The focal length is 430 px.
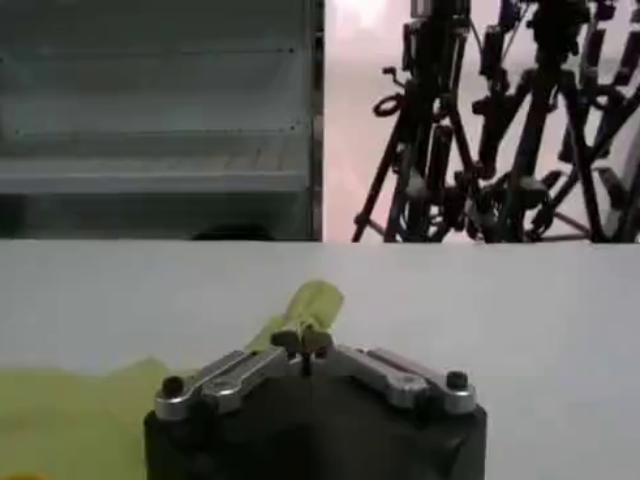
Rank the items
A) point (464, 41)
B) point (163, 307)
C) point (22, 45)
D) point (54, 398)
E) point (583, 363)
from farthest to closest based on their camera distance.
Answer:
point (22, 45) → point (464, 41) → point (163, 307) → point (583, 363) → point (54, 398)

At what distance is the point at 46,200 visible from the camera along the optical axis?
1.242 metres

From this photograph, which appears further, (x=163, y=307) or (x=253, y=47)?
(x=253, y=47)

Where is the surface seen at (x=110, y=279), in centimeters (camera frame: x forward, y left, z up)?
(36.8, 18.6, -3.5)

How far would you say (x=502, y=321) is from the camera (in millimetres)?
324

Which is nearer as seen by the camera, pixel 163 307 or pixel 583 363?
pixel 583 363

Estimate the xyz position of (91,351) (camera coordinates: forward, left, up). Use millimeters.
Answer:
(282, 156, -76)

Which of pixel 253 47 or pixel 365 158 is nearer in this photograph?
pixel 253 47

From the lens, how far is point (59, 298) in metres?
0.340

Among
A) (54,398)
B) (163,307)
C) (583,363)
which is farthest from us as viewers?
(163,307)

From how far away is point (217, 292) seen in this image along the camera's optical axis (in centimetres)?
35.1

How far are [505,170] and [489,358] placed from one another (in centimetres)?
85.9

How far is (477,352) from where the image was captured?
29.2 cm

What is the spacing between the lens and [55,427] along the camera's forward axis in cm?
22.2

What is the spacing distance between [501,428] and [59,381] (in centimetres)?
25.9

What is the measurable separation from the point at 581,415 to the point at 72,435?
0.913 ft

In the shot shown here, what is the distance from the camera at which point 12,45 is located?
3.606 feet

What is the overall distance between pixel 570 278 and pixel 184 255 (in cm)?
34.9

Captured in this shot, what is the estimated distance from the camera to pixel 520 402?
25.3 centimetres

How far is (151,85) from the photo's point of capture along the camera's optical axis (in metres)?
1.145

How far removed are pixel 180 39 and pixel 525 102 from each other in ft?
2.808

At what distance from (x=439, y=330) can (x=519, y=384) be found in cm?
6.2

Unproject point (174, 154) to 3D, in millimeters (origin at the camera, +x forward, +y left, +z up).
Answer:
(998, 345, 201)
